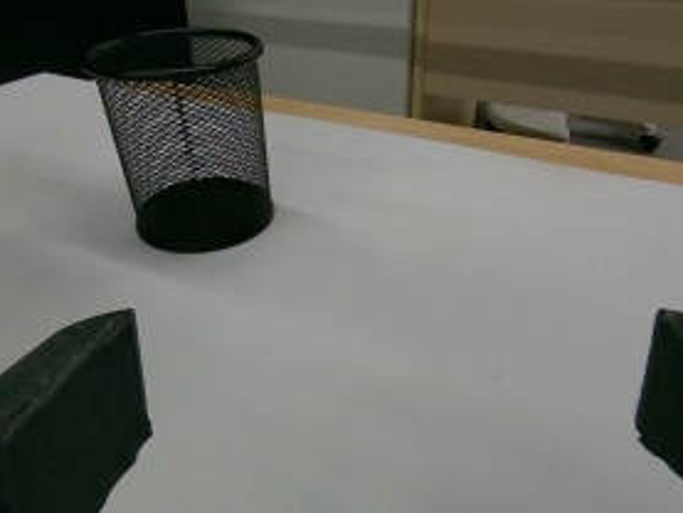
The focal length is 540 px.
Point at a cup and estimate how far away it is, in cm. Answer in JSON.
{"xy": [181, 136], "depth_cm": 25.8}
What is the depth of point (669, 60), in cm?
116.5
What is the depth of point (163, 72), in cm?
23.7
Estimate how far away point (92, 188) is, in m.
0.364
